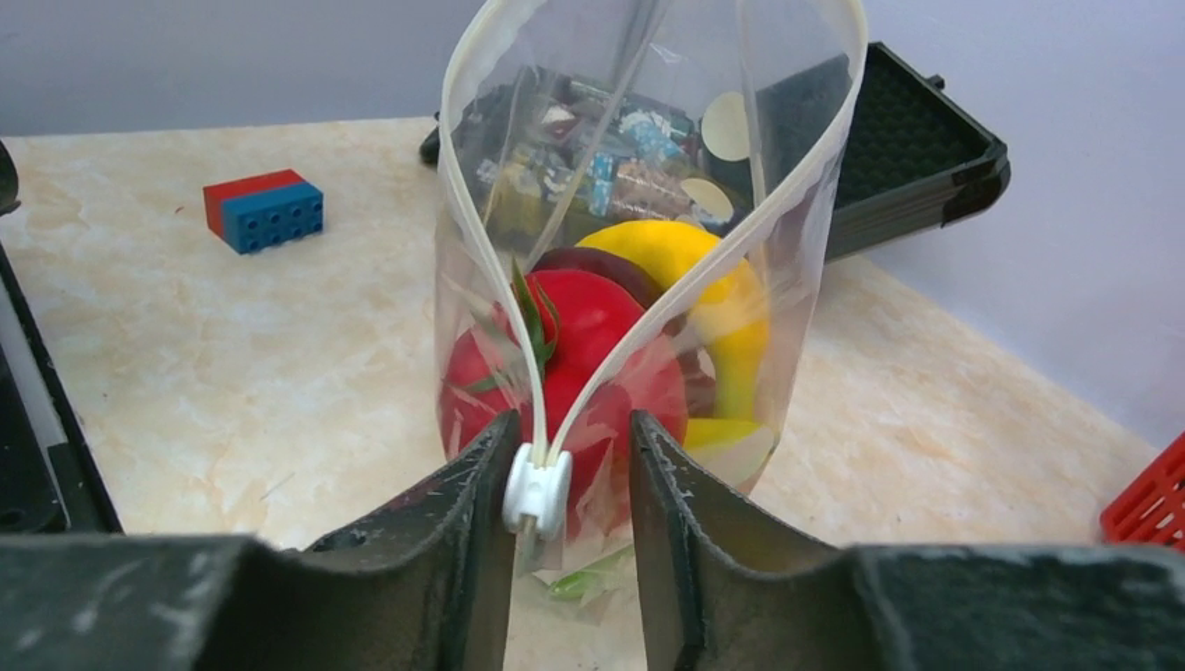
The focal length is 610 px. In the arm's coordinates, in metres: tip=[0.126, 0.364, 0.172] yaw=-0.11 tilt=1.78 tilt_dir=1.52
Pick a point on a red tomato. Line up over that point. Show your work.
Red tomato: at (598, 313)
Going straight down, the gripper lands at: (576, 423)
Offset right in the image ≈ 0.006 m
Offset up in the image ≈ 0.046 m
Image right, in the arm's axes = (cos(yaw), sin(yaw)) = (cos(-0.11), sin(-0.11)) = (0.994, -0.110)
Image up, in the arm's axes = (-sin(yaw), cos(yaw)) = (0.110, 0.994)
Move = offset right × image right + offset up × image up = 0.006 × (0.994, -0.110) + 0.046 × (0.110, 0.994) = (0.011, 0.045) m
Goal = tip + move = (0.126, 0.364) + (0.011, 0.045) = (0.137, 0.409) m
Distance to move = √(0.011² + 0.045²) = 0.046 m
Already lined up (within 0.02 m)? 0.046 ≥ 0.02, so no
